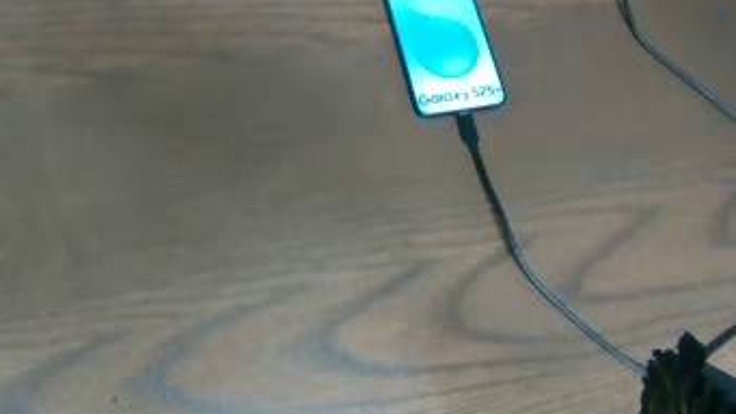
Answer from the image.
Compute the depth of the surface at <592, 380> in camera coordinates. I need it in centimeters. Roughly is fine. Digits only.

52

From where this photo was taken, how far away is the surface at <605, 326>? I need it in centimeters. Roughly is fine. Digits only.

53

At what distance from the camera does the surface at <713, 380> appear? I need it in centimeters. Roughly is fine. Digits only.

9

Q: distance between the surface at <156, 156> and the surface at <713, 333>? I need it in centimeters. Roughly is fine. Digits only.

43

Find the distance between the surface at <514, 376> and the camera. I need it in centimeters. Roughly is fine. Digits only.

50

Find the real distance, not the image one, between the surface at <592, 380> and the surface at <514, 376>. I need it in centimeters. Roughly is fine. Digits only.

6

